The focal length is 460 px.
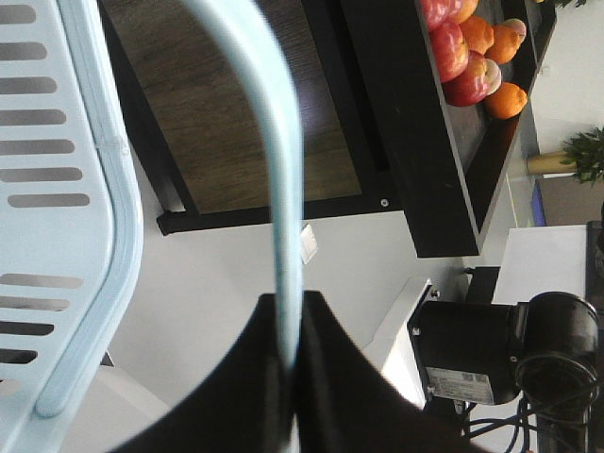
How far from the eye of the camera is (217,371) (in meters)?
0.078

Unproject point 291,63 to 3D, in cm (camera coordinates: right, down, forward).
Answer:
(0.2, -24.0, 77.3)

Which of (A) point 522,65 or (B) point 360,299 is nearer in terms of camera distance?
(A) point 522,65

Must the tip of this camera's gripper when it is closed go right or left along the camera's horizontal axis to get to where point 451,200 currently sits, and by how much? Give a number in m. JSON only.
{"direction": "right", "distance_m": 0.239}

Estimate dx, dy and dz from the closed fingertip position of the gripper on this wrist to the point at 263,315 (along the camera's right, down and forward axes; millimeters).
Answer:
(-6, -7, -19)

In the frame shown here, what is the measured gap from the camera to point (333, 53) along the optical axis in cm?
73.1

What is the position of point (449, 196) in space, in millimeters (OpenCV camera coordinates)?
(236, -17, 690)

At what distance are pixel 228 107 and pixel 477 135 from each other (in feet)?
1.865

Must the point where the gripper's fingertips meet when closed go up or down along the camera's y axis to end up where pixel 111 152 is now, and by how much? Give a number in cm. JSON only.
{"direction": "up", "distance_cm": 6.1}

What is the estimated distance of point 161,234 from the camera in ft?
3.903

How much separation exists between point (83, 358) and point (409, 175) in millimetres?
563

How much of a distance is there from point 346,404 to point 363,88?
70.7 centimetres

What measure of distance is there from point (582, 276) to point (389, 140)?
7.142 feet

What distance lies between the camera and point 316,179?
870 millimetres

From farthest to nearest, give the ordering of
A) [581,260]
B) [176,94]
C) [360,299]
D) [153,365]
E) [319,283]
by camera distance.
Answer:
1. [581,260]
2. [360,299]
3. [319,283]
4. [153,365]
5. [176,94]

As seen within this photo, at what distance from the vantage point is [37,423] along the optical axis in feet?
0.726

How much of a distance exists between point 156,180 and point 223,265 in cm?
33.6

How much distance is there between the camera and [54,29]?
0.221 m

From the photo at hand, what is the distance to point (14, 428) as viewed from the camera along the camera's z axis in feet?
0.713

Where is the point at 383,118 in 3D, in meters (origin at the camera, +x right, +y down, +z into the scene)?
(0.138, -0.133, 0.687)

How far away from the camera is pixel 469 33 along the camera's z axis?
2.665ft

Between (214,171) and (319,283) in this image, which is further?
(319,283)

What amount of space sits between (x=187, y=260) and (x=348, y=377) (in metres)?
1.214

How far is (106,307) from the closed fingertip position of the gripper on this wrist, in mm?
171

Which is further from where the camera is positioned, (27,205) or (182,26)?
(182,26)

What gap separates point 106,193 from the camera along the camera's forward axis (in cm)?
26.6

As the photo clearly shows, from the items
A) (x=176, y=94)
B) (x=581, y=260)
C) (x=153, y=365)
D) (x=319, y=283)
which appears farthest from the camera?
(x=581, y=260)
